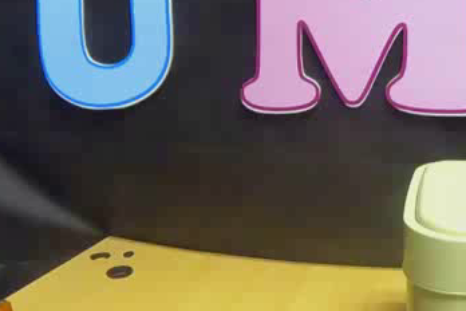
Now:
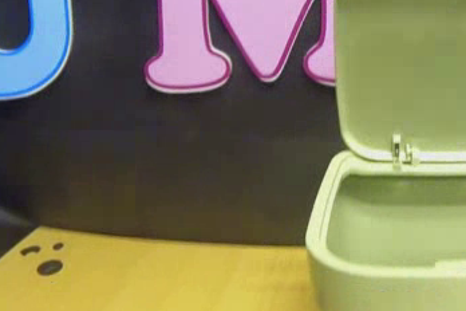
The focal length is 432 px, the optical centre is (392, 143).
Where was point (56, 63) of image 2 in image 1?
[155, 79]
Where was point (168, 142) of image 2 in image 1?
[254, 159]
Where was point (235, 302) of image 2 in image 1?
[301, 310]
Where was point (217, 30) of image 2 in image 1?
[309, 58]
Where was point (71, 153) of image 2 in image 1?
[156, 165]
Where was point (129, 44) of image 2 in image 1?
[223, 66]
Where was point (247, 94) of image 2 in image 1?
[332, 118]
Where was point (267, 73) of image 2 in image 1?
[352, 99]
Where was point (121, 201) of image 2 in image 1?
[199, 214]
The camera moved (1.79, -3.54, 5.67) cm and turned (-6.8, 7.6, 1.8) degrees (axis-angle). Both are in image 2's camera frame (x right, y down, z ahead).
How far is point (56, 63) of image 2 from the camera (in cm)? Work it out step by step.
In image 1: (155, 79)
Lens distortion: too large to triangulate
Depth by eye ≈ 43.2 cm
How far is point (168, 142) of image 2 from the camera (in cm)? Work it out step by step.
In image 1: (254, 159)
Lens distortion: too large to triangulate
Depth by eye ≈ 53.0 cm
